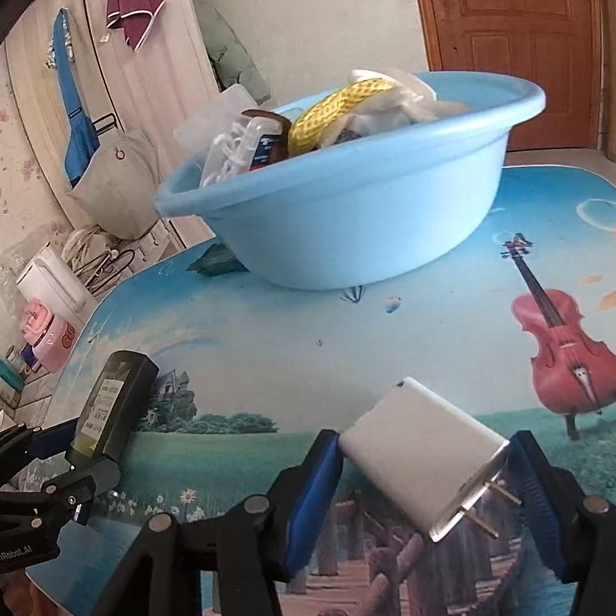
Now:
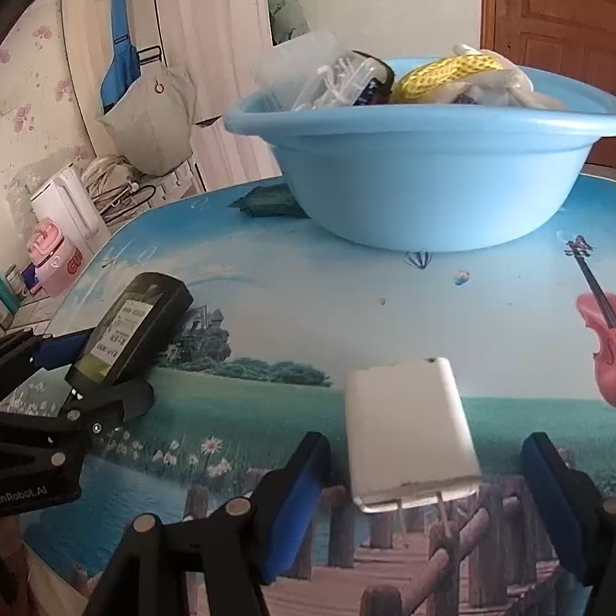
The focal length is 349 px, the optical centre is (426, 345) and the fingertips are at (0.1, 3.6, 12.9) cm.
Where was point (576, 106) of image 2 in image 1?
[482, 102]
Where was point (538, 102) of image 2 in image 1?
[429, 114]
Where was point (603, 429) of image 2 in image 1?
[544, 438]
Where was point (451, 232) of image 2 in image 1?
[375, 262]
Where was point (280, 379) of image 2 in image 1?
[237, 430]
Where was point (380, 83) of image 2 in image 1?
[276, 135]
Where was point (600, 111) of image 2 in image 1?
[509, 99]
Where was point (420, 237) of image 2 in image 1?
[349, 273]
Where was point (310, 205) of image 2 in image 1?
[248, 262]
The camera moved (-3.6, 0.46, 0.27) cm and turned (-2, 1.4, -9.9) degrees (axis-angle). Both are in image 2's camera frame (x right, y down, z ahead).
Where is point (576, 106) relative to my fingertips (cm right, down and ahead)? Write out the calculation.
In image 1: (482, 102)
Lens distortion: too large to triangulate
Estimated depth ≈ 19.1 cm
Right of the camera ≈ 10.9 cm
Down from the camera ≈ -17.3 cm
Offset = (right, down, depth) - fingertips = (10.9, -17.3, 19.1) - (0.1, 3.6, 12.9) = (10.8, -20.9, 6.2) cm
Would closing now pinch that exact spot? no
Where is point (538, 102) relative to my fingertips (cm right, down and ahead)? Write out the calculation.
In image 1: (429, 114)
Lens distortion: too large to triangulate
Estimated depth ≈ 12.6 cm
Right of the camera ≈ 5.2 cm
Down from the camera ≈ -11.2 cm
Offset = (right, down, depth) - fingertips = (5.2, -11.2, 12.6) - (0.1, 3.6, 12.9) = (5.1, -14.8, -0.3) cm
Would closing now pinch that exact spot? no
